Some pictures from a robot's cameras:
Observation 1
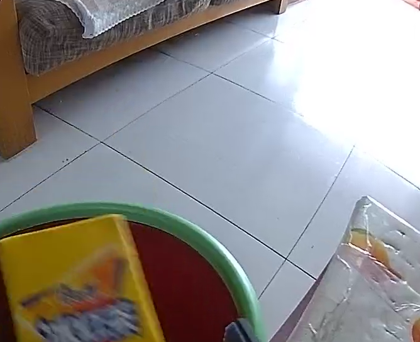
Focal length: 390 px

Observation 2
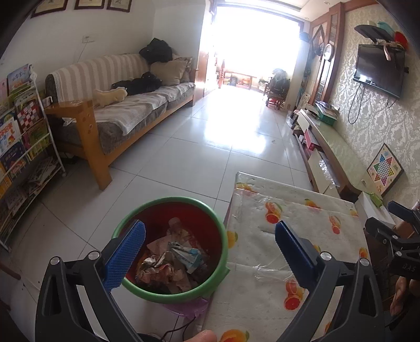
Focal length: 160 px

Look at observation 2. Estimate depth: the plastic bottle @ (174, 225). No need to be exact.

392 mm.

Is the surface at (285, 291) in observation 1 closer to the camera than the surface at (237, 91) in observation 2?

Yes.

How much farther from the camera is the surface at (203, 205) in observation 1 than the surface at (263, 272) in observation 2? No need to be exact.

656 mm.

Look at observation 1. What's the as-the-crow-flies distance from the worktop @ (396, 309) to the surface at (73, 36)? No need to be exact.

914 mm.

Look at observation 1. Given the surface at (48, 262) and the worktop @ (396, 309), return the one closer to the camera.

The surface at (48, 262).

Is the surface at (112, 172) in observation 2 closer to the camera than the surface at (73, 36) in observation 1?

No.

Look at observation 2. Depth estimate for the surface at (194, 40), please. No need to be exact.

1696 mm.

